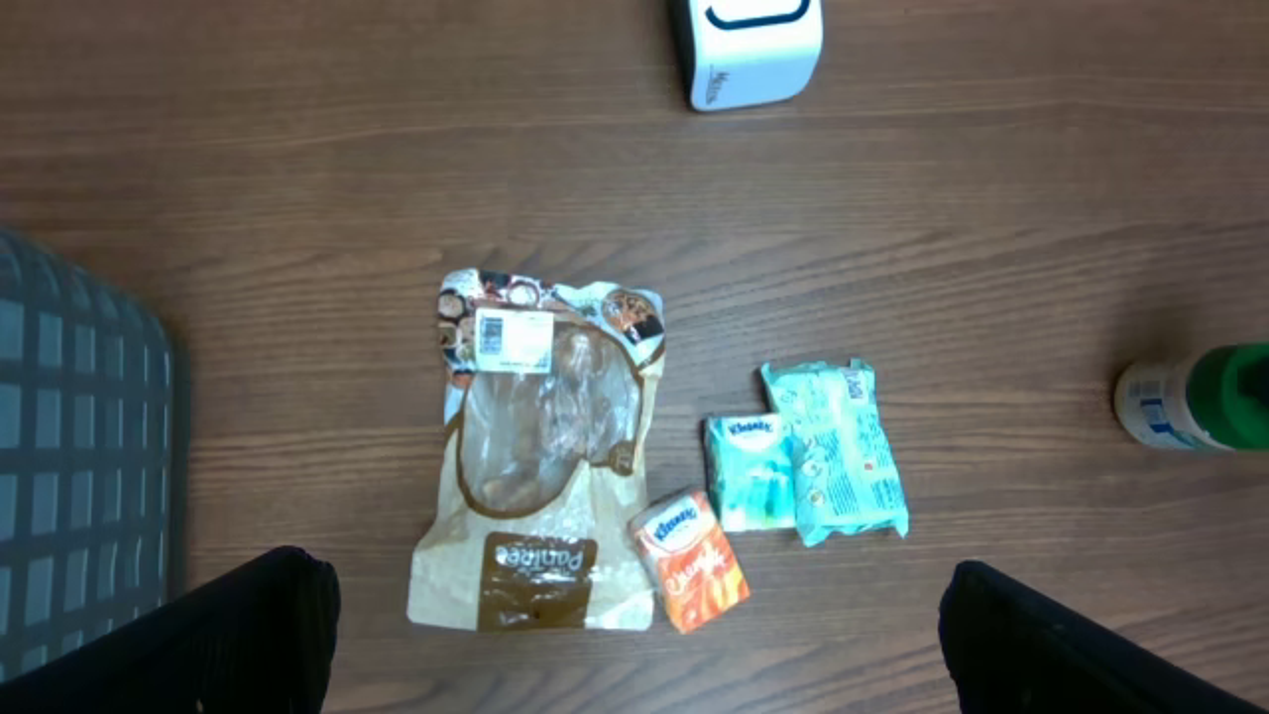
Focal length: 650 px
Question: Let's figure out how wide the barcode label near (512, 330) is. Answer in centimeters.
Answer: 4.7

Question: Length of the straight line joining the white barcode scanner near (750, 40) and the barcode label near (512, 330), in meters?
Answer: 0.244

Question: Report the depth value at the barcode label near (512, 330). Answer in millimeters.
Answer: 410

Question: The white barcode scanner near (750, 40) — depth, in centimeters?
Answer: 42.0

